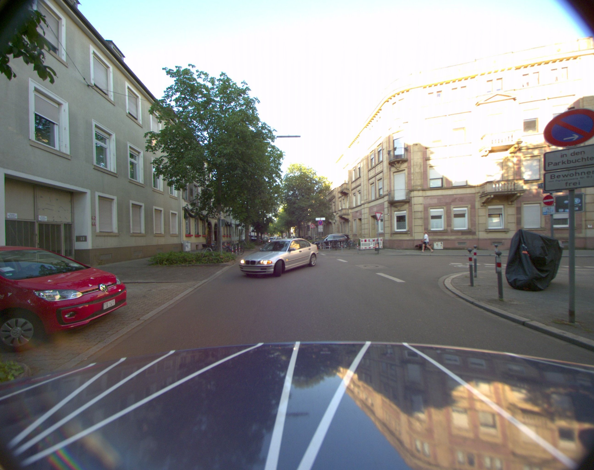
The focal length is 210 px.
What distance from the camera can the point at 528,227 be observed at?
15883 millimetres

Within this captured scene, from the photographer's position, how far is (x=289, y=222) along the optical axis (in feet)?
177

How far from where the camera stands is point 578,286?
599 centimetres

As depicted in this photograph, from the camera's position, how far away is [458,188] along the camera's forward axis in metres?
17.0

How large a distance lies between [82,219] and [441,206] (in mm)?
23581

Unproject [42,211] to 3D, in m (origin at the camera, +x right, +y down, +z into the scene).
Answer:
(-10.87, -1.08, 8.86)

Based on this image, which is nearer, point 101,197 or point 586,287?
point 586,287

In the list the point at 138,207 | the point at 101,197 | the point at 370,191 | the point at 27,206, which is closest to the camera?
the point at 27,206

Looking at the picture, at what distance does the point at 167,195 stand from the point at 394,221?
65.9ft

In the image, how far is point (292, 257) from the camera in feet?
28.3

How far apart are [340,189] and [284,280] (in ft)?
84.8

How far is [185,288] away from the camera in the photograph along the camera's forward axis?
280 inches

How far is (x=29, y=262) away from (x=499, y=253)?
13.0 meters

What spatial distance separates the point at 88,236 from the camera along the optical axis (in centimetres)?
1030

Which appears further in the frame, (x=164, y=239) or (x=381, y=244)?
(x=381, y=244)

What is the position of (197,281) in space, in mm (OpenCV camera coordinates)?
(-4005, 1739, 8319)

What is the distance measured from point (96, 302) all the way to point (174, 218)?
1779cm

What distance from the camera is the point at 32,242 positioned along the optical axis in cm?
847

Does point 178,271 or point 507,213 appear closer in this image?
point 178,271

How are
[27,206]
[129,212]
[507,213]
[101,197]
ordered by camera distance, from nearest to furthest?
[27,206], [101,197], [129,212], [507,213]

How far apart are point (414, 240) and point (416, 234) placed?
47 centimetres

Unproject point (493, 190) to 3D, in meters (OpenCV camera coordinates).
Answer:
(14.32, -3.41, 15.33)

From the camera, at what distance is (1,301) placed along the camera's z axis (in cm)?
288
